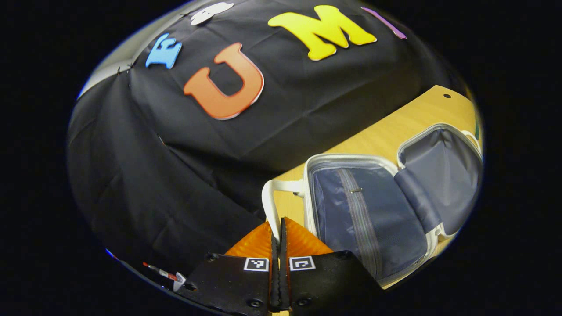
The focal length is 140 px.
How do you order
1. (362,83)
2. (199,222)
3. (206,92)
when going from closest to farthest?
(362,83) < (206,92) < (199,222)

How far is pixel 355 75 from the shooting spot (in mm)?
330

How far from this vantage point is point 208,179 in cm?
54.7

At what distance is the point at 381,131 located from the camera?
409 mm

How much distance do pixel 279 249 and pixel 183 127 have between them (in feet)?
1.885

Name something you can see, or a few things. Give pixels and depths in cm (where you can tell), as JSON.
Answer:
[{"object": "wooden table", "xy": [386, 131], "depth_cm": 39.1}, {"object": "lid handle", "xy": [269, 202]}]

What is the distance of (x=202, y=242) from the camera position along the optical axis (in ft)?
1.405

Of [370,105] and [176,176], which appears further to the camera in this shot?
[176,176]

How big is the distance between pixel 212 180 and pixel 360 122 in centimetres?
65.5

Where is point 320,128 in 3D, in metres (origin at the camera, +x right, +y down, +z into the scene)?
(0.139, -0.119, 0.452)

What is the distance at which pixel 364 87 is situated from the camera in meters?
0.350

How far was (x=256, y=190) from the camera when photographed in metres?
0.627

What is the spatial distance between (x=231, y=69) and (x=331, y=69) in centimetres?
32.7

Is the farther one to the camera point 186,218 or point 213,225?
point 213,225

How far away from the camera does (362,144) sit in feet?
1.404

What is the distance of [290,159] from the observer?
1.730 feet

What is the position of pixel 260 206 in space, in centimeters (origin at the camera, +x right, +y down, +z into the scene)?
(-10.0, 27.5, 66.9)

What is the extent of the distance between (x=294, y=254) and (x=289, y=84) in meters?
0.459
